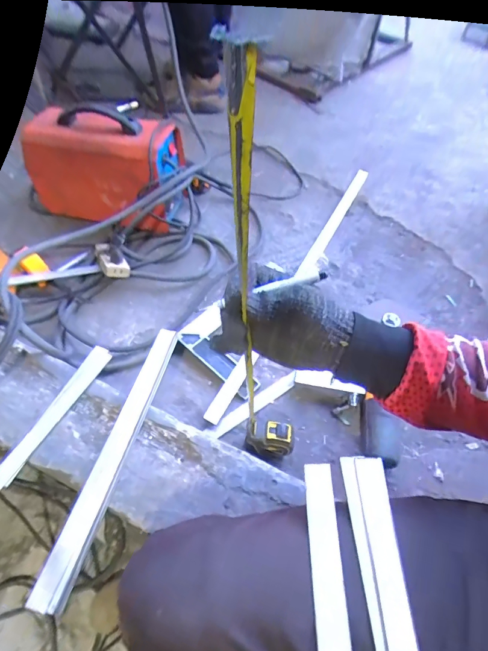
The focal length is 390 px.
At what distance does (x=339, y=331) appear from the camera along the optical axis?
0.37 meters

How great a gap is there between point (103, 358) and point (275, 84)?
1156 millimetres

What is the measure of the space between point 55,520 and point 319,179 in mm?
1036

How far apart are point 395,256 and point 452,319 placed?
0.19 meters

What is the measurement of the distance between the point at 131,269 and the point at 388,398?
2.025 feet

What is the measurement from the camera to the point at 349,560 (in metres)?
0.35

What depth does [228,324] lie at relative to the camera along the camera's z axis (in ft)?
1.20

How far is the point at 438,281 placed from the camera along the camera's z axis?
0.88 m

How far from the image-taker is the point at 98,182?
0.85 metres

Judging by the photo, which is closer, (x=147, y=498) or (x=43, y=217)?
(x=147, y=498)

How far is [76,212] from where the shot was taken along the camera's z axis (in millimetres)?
928

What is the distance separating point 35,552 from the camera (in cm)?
79.9

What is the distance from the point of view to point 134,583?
35.3 cm

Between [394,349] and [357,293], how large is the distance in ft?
1.65

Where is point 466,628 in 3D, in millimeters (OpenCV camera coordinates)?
(176, 239, 311)

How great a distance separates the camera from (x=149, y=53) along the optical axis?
106.2 cm

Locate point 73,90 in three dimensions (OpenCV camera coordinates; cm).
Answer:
(-54.2, -74.6, 125.0)

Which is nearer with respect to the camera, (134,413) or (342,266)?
(134,413)

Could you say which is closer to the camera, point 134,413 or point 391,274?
point 134,413

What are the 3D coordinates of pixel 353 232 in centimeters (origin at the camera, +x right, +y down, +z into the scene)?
(26.8, -22.8, 96.6)

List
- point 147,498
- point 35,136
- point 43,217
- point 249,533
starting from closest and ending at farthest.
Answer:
point 249,533 → point 147,498 → point 35,136 → point 43,217

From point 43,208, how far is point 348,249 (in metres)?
0.75

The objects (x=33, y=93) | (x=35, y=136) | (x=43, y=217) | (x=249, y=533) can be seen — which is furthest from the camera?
(x=33, y=93)
